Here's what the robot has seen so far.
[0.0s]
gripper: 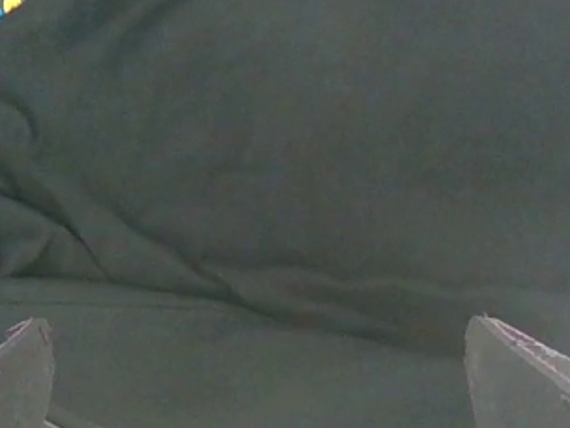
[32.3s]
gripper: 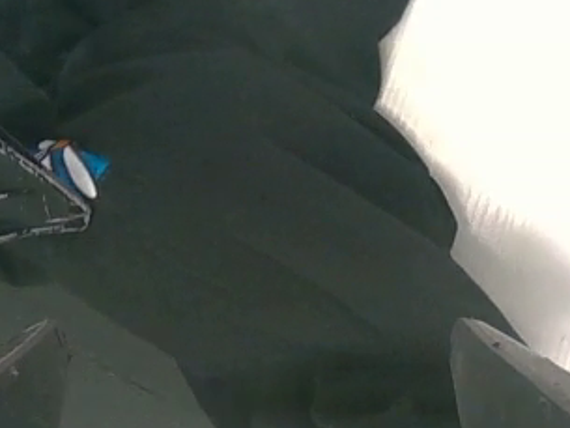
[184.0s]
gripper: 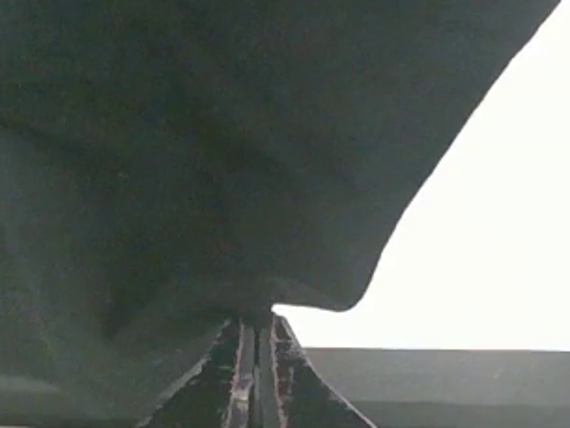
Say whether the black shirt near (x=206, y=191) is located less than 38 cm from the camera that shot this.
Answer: yep
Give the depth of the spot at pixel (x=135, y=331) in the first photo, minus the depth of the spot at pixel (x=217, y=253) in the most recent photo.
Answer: 22.8 cm
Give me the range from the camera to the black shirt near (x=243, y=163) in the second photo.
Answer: 37.6 cm
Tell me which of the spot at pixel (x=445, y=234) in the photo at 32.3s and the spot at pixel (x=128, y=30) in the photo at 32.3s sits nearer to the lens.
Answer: the spot at pixel (x=445, y=234) in the photo at 32.3s
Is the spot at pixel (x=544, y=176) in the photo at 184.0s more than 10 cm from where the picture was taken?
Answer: yep
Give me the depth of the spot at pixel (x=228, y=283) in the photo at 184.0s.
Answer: 19.4 cm
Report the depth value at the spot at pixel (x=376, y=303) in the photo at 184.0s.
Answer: 20.0 cm
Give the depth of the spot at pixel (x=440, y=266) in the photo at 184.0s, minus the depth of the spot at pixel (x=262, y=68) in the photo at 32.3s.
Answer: -18.3 cm
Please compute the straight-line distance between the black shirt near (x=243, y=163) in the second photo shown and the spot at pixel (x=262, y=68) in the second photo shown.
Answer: 5.0 cm
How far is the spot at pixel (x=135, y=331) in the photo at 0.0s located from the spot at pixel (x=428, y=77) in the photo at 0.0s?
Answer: 21.7 cm
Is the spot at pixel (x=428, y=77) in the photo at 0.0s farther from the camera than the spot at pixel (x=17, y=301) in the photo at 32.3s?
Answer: nope
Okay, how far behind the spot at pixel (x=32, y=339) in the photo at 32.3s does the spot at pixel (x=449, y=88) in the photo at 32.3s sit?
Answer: 23.5 cm
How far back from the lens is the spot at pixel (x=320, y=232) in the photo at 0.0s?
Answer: 40.4 cm
